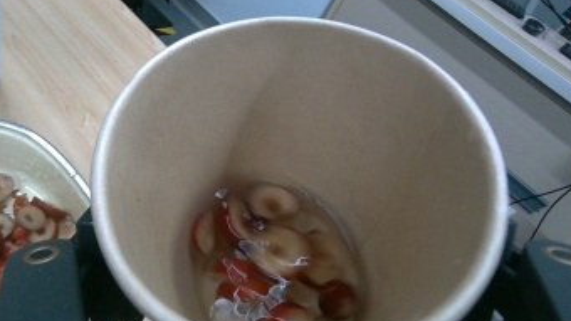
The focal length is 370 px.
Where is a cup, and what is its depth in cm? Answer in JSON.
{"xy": [288, 101], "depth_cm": 12.1}
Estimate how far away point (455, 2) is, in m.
1.109
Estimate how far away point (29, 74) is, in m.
0.394
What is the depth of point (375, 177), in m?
0.116
